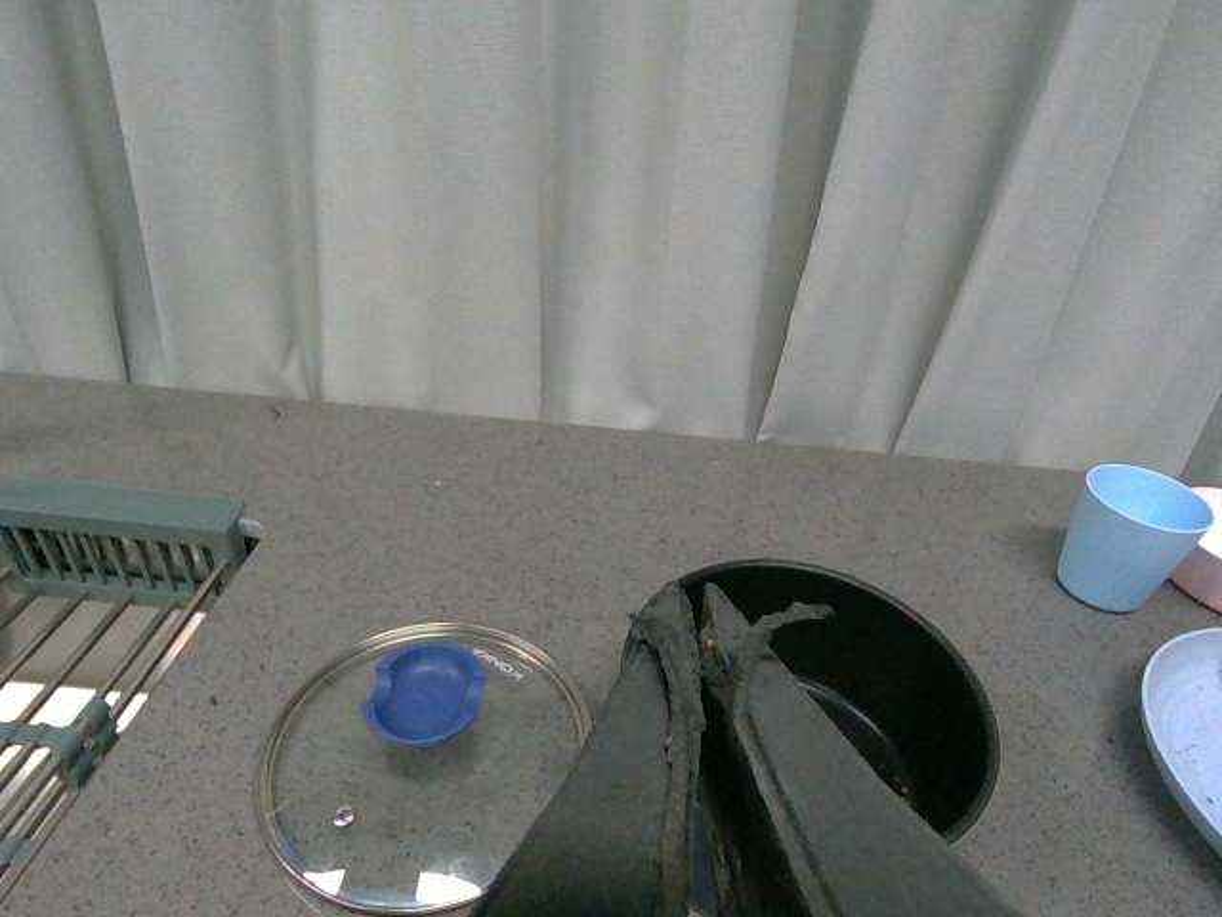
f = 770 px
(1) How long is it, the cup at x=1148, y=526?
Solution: Around 0.104m long.
